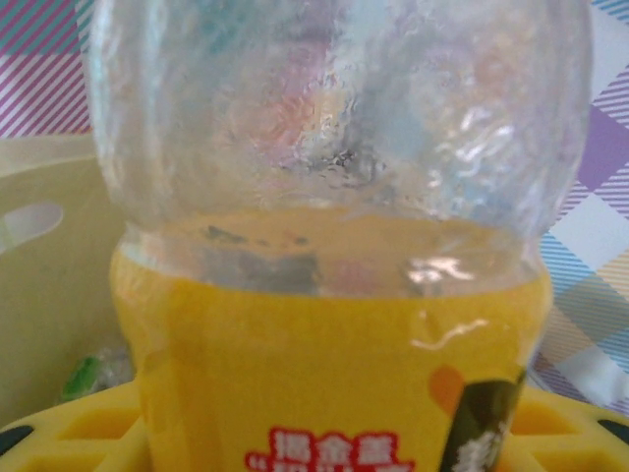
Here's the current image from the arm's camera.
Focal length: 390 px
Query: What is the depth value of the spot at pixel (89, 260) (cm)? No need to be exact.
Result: 29 cm
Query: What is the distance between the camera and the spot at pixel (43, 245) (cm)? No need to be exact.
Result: 25 cm
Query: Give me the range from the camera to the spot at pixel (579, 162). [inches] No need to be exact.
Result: 22 in
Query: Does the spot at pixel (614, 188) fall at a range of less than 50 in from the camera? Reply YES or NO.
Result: YES
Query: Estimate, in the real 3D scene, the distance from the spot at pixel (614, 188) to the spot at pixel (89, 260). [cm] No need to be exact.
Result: 64 cm
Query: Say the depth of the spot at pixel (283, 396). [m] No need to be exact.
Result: 0.04 m
